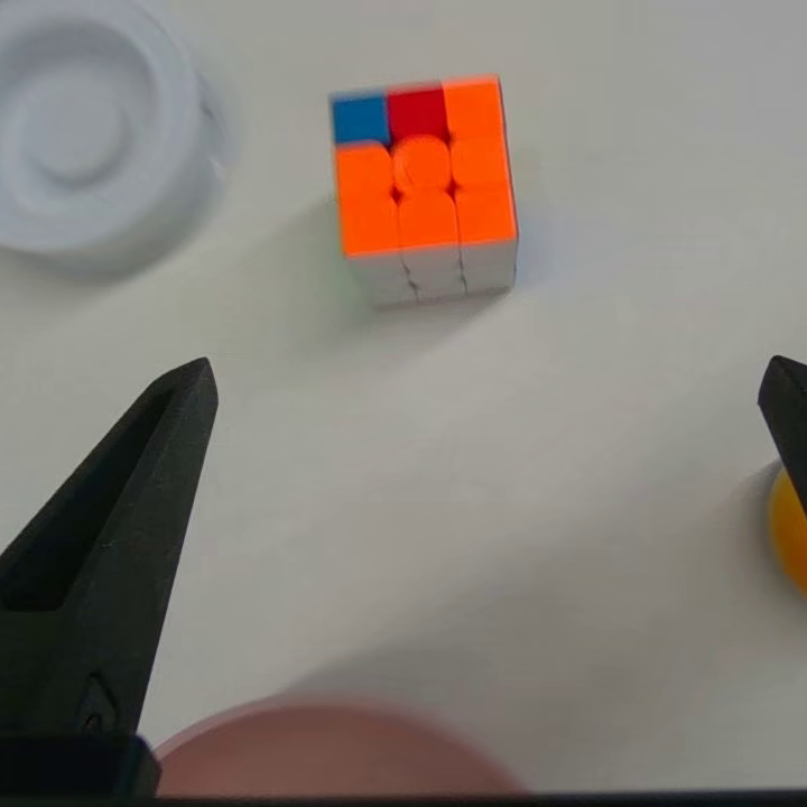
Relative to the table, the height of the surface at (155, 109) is 3.0 cm.
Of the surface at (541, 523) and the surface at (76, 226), the surface at (76, 226) is higher.
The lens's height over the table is 27.2 cm.
